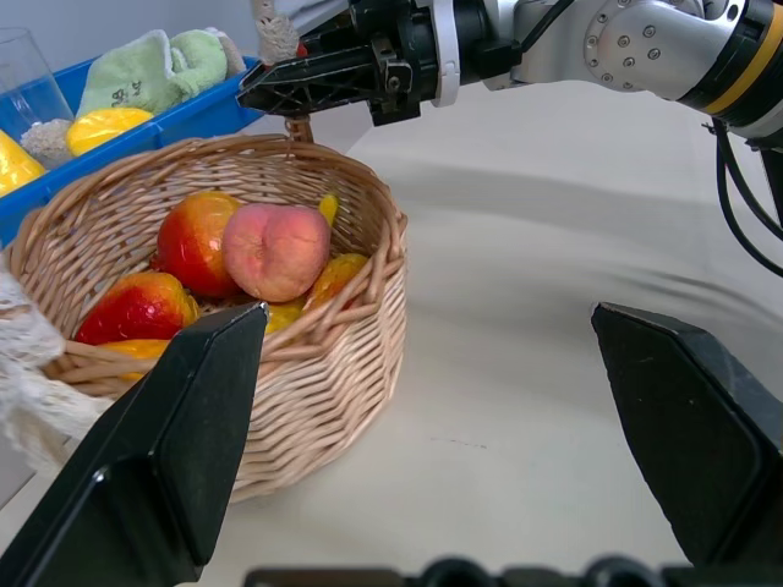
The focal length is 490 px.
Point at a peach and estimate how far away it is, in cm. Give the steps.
Location: (275, 245)
Endpoints: (223, 250), (327, 257)
Size in the image = sqrt((327 - 223)^2 + (257 - 250)^2) = 104 px
True size ≈ 6.0 cm
Distance from the camera = focal length * true size / size in the image = 490 * 6.0 / 104 = 28.3 cm
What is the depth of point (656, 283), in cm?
33.9
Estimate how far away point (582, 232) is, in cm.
38.8
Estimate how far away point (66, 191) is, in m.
0.28
